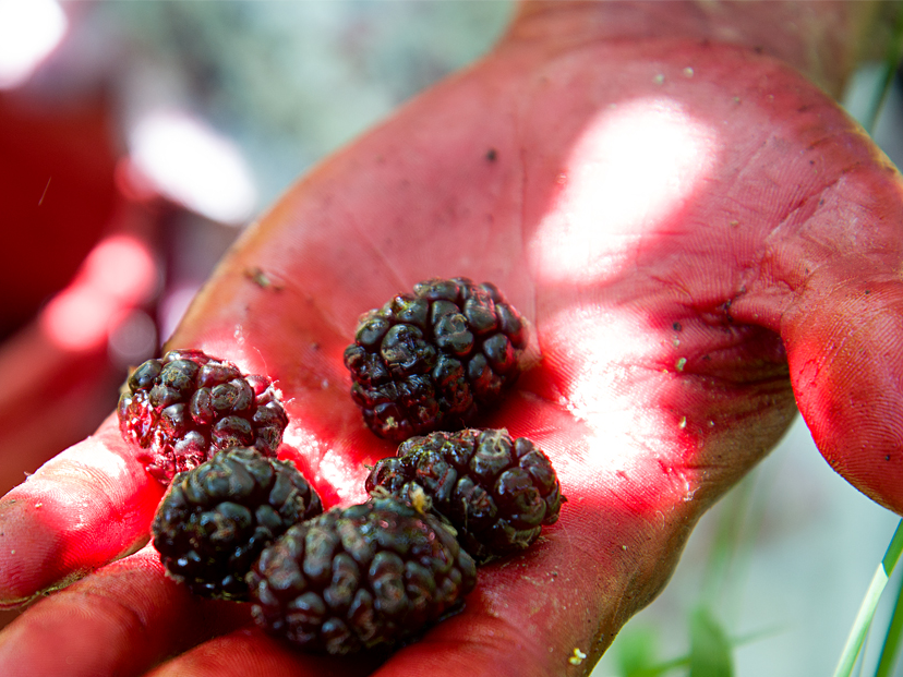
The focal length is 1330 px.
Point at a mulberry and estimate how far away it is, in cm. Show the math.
Pixel: (361, 579)
Edge pixels: (253, 597), (470, 558)
Span in the image = √((470 − 253)² + (597 − 558)²) = 220 px
Physical span ≈ 2.5 cm
Depth = focal length × physical span ÷ span in the image = 1330 × 2.5 ÷ 220 = 15.1 cm
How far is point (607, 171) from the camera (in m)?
0.20
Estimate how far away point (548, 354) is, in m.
0.19
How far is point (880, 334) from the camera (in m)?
0.14
